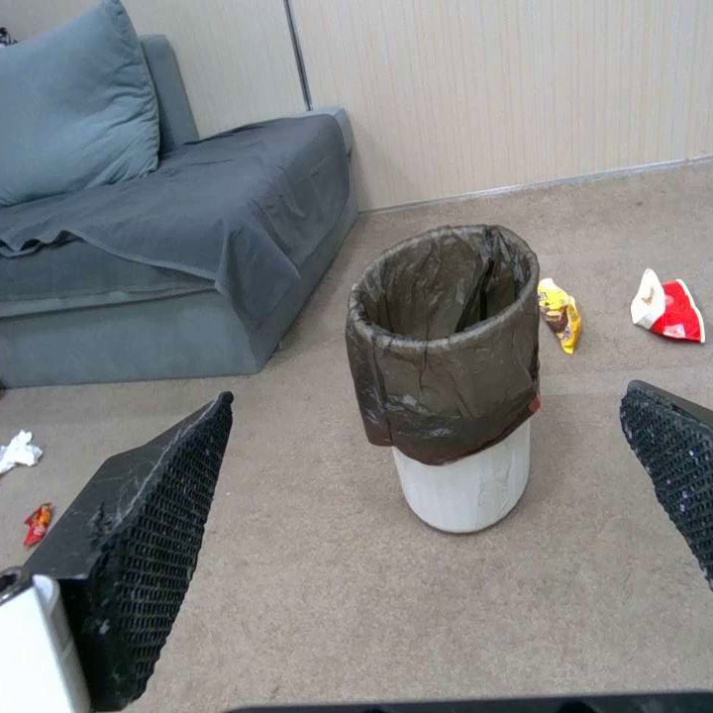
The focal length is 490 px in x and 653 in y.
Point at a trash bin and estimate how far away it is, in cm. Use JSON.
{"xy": [451, 376], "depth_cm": 55.2}
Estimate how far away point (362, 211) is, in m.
1.730
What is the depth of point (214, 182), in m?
1.178
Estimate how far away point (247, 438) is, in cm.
96.8
